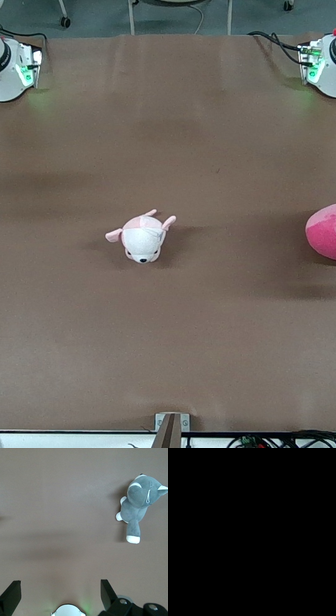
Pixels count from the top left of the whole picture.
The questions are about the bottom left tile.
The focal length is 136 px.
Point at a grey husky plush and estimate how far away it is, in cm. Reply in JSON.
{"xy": [139, 500], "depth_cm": 49.3}
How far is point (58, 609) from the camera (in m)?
0.728
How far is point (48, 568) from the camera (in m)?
0.703
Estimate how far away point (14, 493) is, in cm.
63.9
